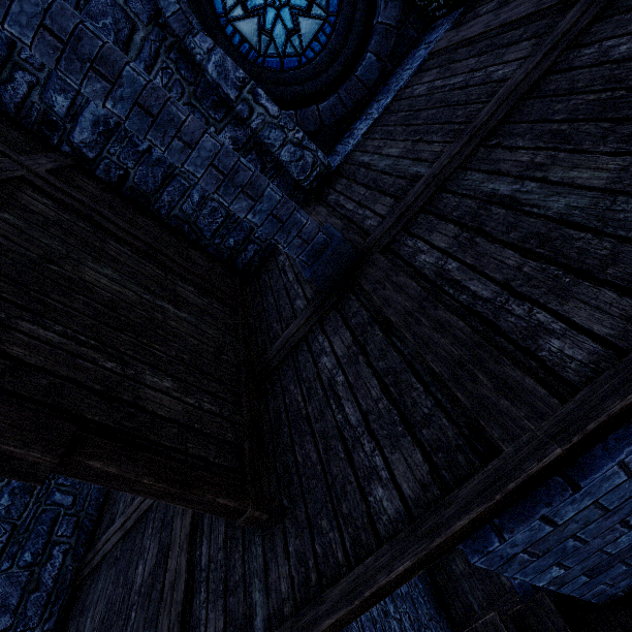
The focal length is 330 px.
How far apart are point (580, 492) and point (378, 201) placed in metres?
3.12

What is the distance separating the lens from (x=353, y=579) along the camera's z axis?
1.67m

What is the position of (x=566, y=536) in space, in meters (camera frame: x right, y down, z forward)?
(1.16, 1.02, 1.54)

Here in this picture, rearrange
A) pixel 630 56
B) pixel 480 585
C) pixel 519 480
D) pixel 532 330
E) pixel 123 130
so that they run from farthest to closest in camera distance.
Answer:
pixel 480 585
pixel 123 130
pixel 630 56
pixel 532 330
pixel 519 480

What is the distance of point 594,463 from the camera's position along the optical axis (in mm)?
1348

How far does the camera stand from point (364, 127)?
546cm

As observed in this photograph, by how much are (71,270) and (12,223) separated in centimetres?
59

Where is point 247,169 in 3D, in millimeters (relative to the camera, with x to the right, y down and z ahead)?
(-569, -1209, 2729)

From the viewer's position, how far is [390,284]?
272 cm

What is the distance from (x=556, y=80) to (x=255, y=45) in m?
4.79

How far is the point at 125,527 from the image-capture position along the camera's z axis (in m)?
4.26

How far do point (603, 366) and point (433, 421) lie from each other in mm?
800

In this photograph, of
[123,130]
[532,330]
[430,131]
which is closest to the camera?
[532,330]

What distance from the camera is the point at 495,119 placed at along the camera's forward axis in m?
2.84

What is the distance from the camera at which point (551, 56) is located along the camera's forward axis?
2704 mm

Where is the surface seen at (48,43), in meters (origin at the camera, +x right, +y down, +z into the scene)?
(-1.72, -1.75, 2.11)

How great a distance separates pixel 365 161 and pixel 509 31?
6.45 feet

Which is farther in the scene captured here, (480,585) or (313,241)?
(480,585)

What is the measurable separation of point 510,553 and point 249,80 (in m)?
5.56

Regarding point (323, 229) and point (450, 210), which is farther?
point (323, 229)

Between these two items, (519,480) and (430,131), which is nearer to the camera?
(519,480)

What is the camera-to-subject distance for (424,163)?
133 inches

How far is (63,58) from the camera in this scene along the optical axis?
2155 millimetres
